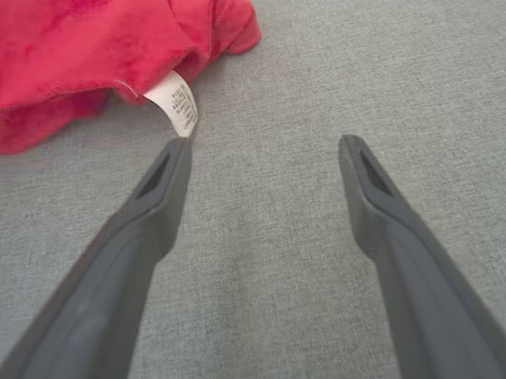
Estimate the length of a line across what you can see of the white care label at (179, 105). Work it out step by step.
Real span ≈ 2.8 cm
Edge pixels: (159, 83), (195, 123)
Span in pixels = √((195 − 159)² + (123 − 83)²) = 54 px
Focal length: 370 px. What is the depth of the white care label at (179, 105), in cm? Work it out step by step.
Depth = focal length × real span / span in pixels = 370 × 2.8 / 54 = 19.2 cm
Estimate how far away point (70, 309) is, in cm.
6.0
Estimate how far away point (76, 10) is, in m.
0.193
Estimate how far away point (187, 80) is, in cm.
21.2
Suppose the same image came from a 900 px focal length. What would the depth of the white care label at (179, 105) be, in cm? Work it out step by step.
Depth = focal length × real span / span in pixels = 900 × 2.8 / 54 = 46.7 cm
